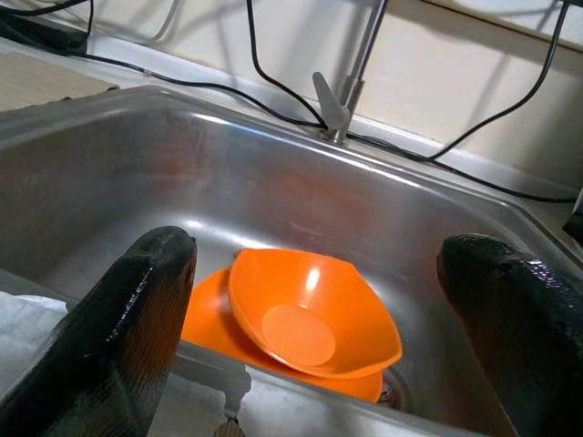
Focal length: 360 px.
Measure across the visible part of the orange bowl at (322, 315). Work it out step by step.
Physical size ≈ 18.8 cm
Edge pixels: (230, 297), (396, 330)
Size in pixels = √((396 − 230)² + (330 − 297)²) = 169 px
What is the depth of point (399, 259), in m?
0.508
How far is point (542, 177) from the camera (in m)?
0.550
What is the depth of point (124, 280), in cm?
6.8
